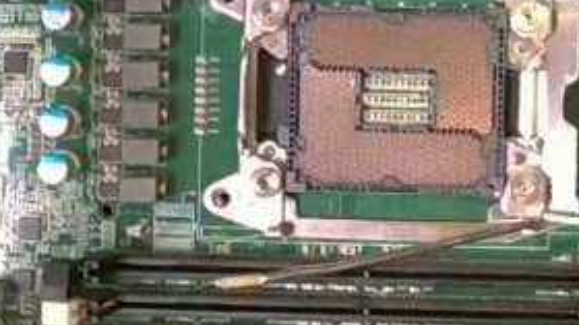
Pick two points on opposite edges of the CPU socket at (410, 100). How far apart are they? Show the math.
Physical span ≈ 8.7 cm
Opposite edges: (240, 97), (563, 104)
Span in the image = √((563 - 240)² + (104 - 97)²) = 323 px
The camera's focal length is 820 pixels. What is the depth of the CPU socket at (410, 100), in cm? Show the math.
Distance = focal length × physical span / span in the image = 820 × 8.7 / 323 = 22.1 cm
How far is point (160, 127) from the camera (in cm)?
22.3
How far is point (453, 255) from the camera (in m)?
0.225
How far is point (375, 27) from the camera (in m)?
0.226
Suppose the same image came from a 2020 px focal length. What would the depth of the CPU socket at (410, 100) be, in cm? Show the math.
Distance = focal length × physical span / span in the image = 2020 × 8.7 / 323 = 54.4 cm
